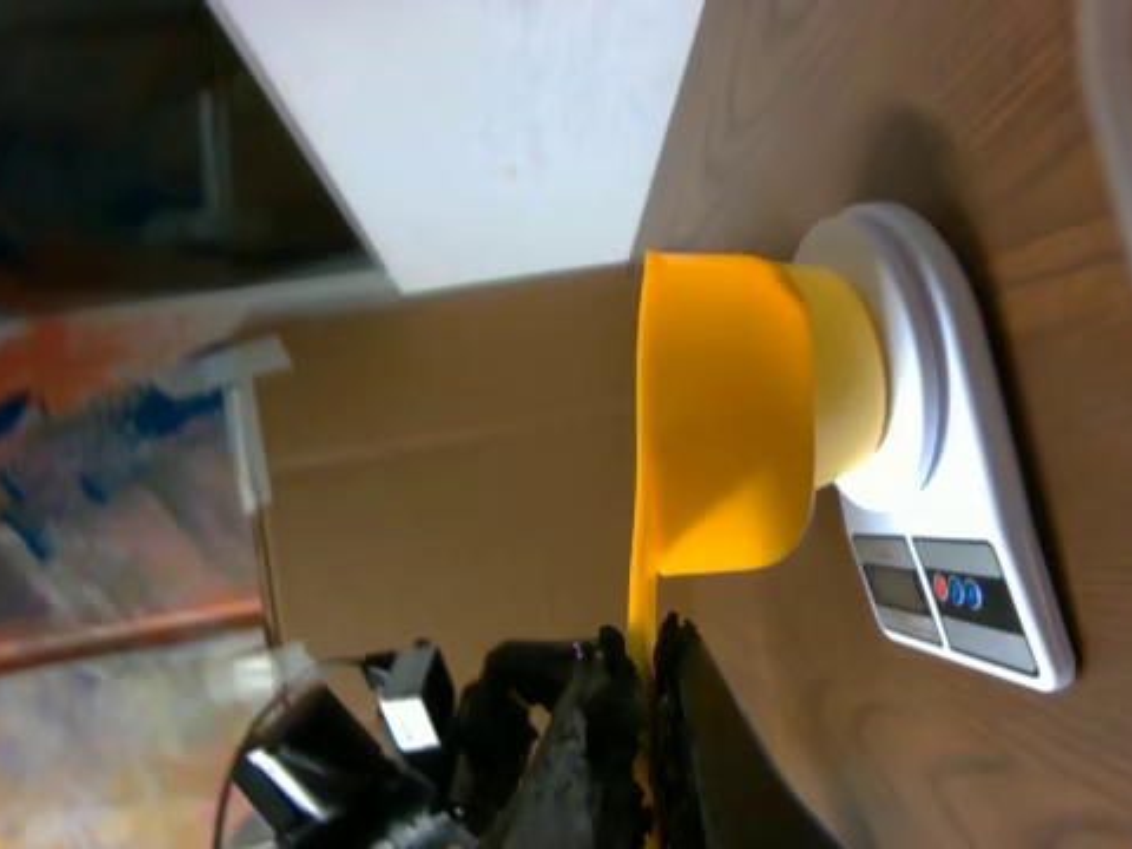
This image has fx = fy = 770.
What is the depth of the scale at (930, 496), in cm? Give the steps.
Real span ≈ 21.3 cm
Edge pixels: (855, 209), (982, 670)
Span in the image = √((982 - 855)² + (670 - 209)²) = 478 px
Distance from the camera = focal length × real span / span in the image = 770 × 21.3 / 478 = 34.3 cm
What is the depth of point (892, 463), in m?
0.343
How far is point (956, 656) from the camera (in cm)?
35.6
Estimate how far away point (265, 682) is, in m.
1.062
